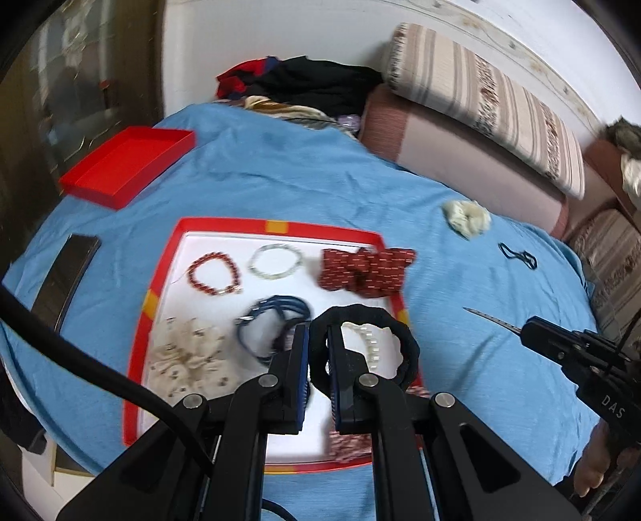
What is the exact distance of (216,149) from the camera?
42.5cm

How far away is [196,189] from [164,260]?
0.16 meters

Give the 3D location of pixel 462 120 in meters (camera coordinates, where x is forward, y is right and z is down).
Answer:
(0.446, 0.350, -0.364)

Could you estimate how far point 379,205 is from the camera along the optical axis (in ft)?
1.35

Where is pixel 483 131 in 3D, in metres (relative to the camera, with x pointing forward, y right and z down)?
(0.439, 0.410, -0.342)

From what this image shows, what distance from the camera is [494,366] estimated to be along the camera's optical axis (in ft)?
0.84

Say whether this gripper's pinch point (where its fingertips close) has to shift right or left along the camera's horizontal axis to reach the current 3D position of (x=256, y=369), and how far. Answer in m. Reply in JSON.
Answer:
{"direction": "left", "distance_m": 0.055}

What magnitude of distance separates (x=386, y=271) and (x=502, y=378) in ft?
0.78

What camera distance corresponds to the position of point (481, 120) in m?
0.41

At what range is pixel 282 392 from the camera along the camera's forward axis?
75 millimetres

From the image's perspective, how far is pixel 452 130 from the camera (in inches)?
19.32

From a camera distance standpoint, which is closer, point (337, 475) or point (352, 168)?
point (337, 475)

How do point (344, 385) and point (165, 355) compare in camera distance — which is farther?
point (165, 355)

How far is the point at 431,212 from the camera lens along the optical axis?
438mm

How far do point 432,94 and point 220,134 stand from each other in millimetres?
484

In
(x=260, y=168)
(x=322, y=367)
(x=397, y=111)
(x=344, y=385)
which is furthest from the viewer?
(x=397, y=111)

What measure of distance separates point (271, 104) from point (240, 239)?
0.46 meters

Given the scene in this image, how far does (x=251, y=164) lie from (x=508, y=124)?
62.6 cm

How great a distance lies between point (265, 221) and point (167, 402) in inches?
8.85

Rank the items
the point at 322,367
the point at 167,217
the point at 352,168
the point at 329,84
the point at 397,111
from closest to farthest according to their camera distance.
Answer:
the point at 322,367
the point at 167,217
the point at 352,168
the point at 397,111
the point at 329,84

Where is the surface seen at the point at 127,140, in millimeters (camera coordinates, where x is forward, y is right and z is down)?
(411, -475, -320)

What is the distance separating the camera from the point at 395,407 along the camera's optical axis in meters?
0.06

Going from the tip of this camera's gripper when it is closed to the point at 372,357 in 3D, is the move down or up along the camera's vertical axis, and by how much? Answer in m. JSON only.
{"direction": "down", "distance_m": 0.055}

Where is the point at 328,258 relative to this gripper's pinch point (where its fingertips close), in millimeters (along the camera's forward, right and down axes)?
(122, 10, -46)

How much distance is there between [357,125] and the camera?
1.919 feet

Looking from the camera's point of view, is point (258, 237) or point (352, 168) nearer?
point (258, 237)

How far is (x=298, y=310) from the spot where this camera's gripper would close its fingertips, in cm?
10.7
